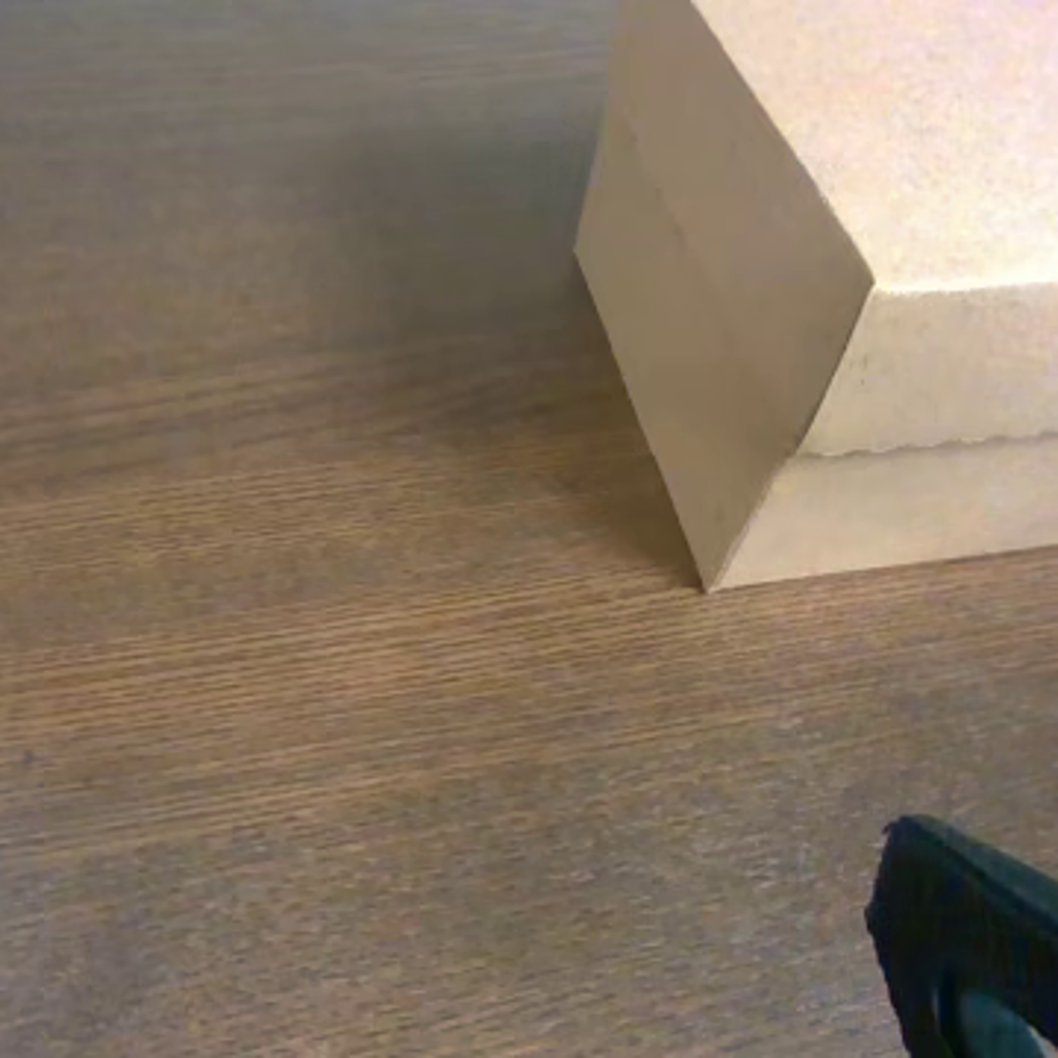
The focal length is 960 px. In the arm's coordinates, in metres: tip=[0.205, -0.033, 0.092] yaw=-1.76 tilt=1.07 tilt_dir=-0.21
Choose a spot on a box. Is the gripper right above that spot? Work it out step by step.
Box: at (971, 230)
Where the gripper would land: (396, 1027)
Gap right in the image ≈ 0.096 m
Gap up in the image ≈ 0.112 m
Image right, in the arm's axes = (cos(yaw), sin(yaw)) = (cos(-1.76), sin(-1.76)) = (-0.188, -0.982)
Image up, in the arm's axes = (-sin(yaw), cos(yaw)) = (0.982, -0.188)
Move = gap right × image right + gap up × image up = 0.096 × (-0.188, -0.982) + 0.112 × (0.982, -0.188) = (0.092, -0.115) m
Target = tip + move = (0.205, -0.033) + (0.092, -0.115) = (0.297, -0.148) m
Distance to move = √(0.092² + (-0.115)²) = 0.147 m
Lined up (within 0.02 m)? 0.147 ≥ 0.02, so no
